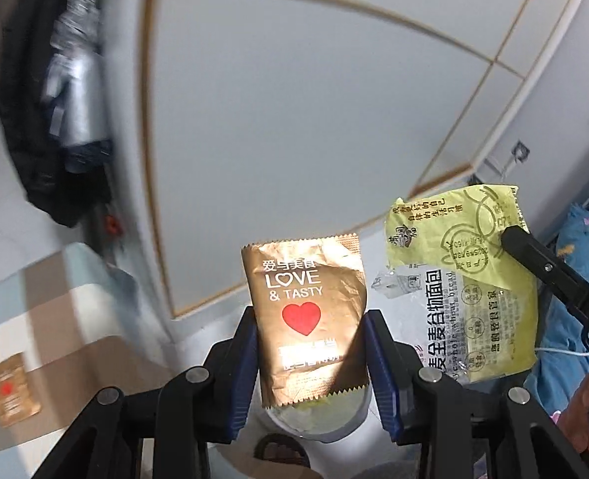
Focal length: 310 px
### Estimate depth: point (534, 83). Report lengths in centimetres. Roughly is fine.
92

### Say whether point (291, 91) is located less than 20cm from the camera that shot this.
no

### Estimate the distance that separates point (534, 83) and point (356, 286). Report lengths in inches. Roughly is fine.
59

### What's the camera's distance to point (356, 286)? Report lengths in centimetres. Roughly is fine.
11

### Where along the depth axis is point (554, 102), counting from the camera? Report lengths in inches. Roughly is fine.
36

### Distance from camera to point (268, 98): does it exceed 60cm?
no

